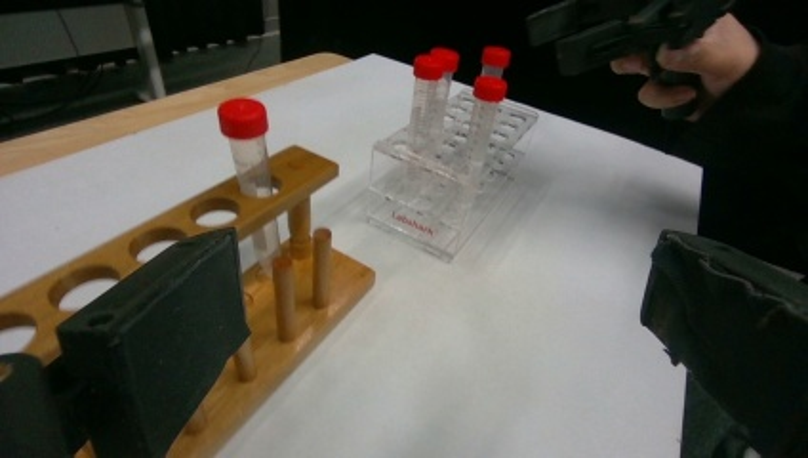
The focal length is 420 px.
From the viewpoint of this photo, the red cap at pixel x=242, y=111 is 7.2 in away.
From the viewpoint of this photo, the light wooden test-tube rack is 8.8 in away.
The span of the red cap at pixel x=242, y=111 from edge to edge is 0.7 in.
